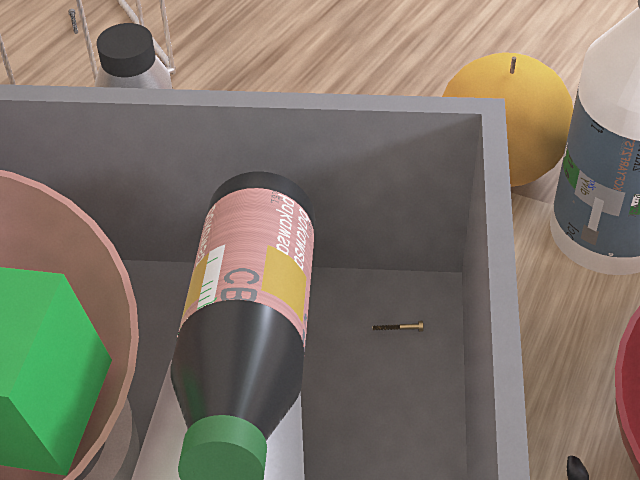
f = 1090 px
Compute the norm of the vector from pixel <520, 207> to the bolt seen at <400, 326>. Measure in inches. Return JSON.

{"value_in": 4.5}

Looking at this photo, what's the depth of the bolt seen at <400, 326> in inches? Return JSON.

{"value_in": 22.3}

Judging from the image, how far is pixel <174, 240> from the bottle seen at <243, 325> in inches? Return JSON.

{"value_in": 7.6}

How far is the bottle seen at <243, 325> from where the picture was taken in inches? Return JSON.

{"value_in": 16.0}

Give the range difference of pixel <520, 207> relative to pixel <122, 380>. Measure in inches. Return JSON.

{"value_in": 7.5}

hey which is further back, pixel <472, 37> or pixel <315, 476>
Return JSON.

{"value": "pixel <472, 37>"}

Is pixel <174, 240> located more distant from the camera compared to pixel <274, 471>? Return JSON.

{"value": true}

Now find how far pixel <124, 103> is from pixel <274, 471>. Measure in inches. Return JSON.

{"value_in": 7.5}

